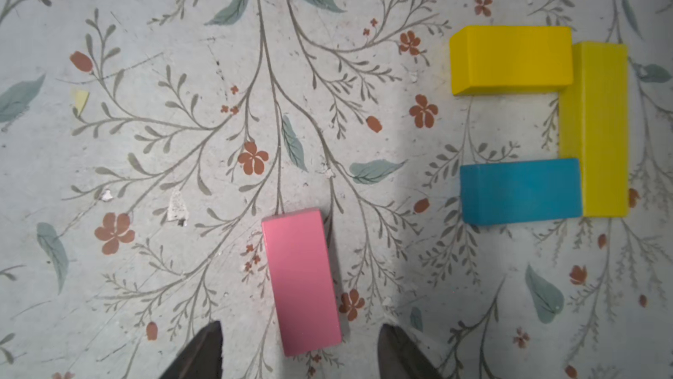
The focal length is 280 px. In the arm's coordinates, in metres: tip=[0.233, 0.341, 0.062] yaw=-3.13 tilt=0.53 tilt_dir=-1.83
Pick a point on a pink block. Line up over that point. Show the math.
Pink block: pixel (301, 282)
Where the gripper would land: (294, 299)
Gap right in the picture ≈ 0.003 m
Gap up in the picture ≈ 0.008 m
Picture right, in the arm's axes = (cos(yaw), sin(yaw)) = (cos(-3.13), sin(-3.13)) = (-1.000, -0.012)
Picture up, in the arm's axes = (-sin(yaw), cos(yaw)) = (0.012, -1.000)
Move = gap right × picture right + gap up × picture up = 0.003 × (-1.000, -0.012) + 0.008 × (0.012, -1.000) = (-0.003, -0.008) m
New position = tip + move = (0.233, 0.341) + (-0.003, -0.008) = (0.230, 0.333) m
Length of the move = √((-0.003)² + (-0.008)²) = 0.009 m
Lined up before the move (within 0.02 m)? 0.009 < 0.02, so yes
